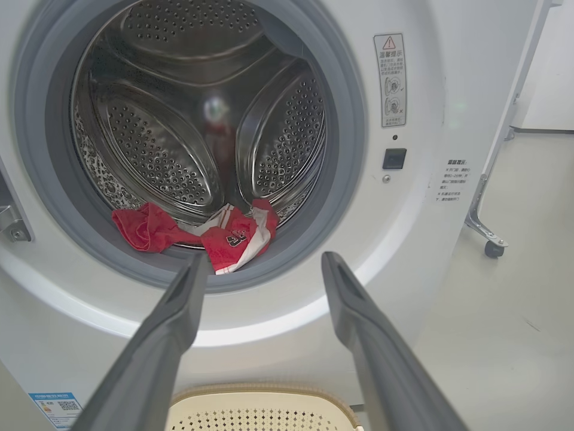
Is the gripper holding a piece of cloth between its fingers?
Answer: No, its fingers are empty.
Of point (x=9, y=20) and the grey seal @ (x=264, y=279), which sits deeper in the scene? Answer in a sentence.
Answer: The grey seal @ (x=264, y=279) is further away.
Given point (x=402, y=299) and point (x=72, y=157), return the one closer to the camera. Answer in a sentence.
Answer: Point (x=72, y=157) is closest.
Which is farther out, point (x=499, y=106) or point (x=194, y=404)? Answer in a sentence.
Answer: I think point (x=194, y=404).
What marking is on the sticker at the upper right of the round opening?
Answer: It has a red warning triangle with printed characters and small diagrams below it.
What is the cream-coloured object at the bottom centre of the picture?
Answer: It is a basket with small holes in it, only partly in view.
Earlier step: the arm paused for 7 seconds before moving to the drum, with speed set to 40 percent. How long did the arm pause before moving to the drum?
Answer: The arm paused for 7 seconds.
